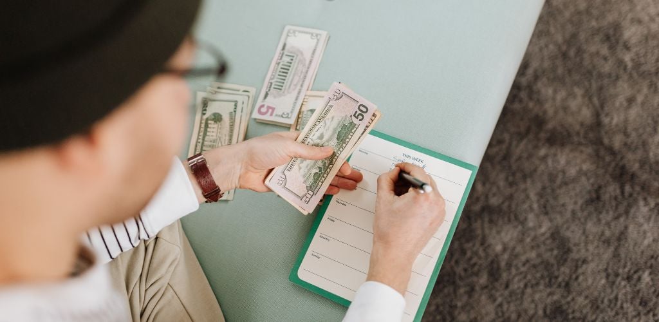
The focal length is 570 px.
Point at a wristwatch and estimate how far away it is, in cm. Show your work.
Location: (204, 178)
Edges: (193, 156), (216, 200)
Size in the image = √((216 − 193)² + (200 − 156)²) = 50 px
True size ≈ 6.2 cm
Distance from the camera = focal length × true size ÷ size in the image = 570 × 6.2 ÷ 50 = 70.7 cm
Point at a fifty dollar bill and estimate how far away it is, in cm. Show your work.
Location: (324, 132)
Edges: (287, 199), (358, 96)
Size in the image = √((358 − 287)² + (199 − 96)²) = 125 px
True size ≈ 16.2 cm
Distance from the camera = focal length × true size ÷ size in the image = 570 × 16.2 ÷ 125 = 73.9 cm
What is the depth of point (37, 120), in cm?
35.3
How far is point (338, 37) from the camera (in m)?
0.84
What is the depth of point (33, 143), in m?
0.36
